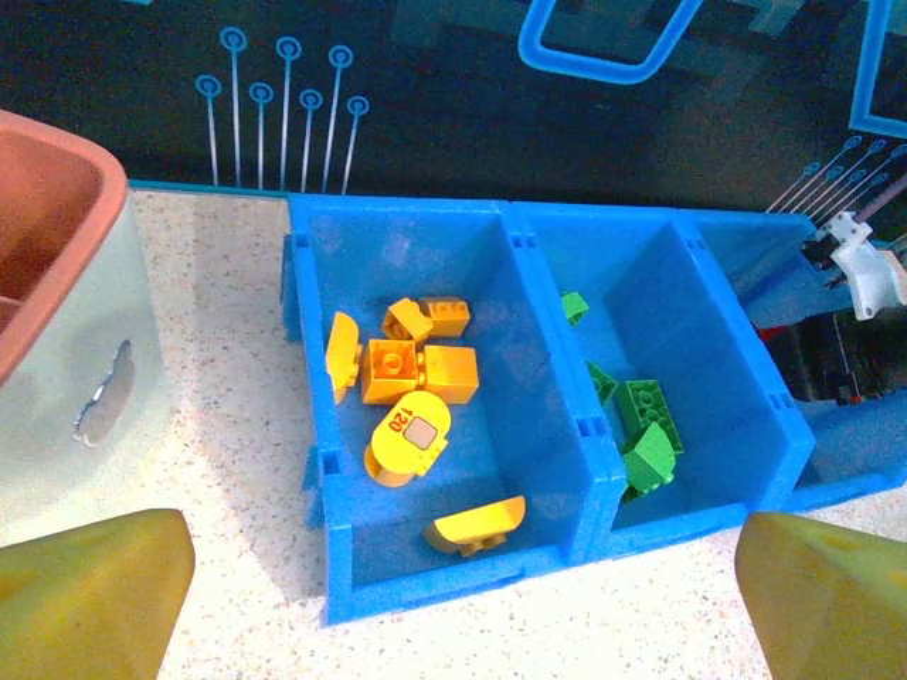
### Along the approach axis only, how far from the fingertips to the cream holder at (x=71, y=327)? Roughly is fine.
10 centimeters

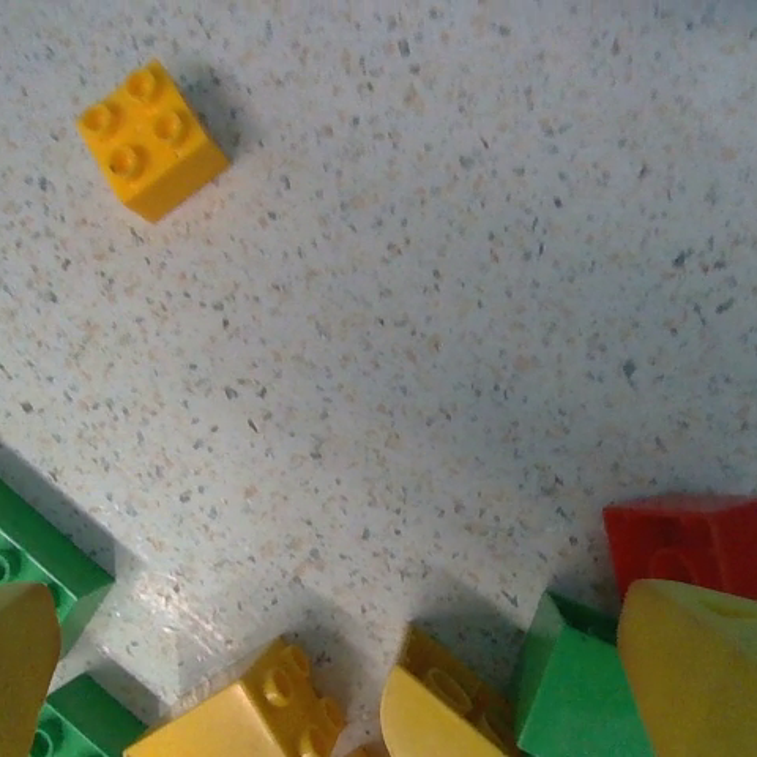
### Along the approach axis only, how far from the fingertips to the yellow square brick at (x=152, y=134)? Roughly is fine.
12 centimeters

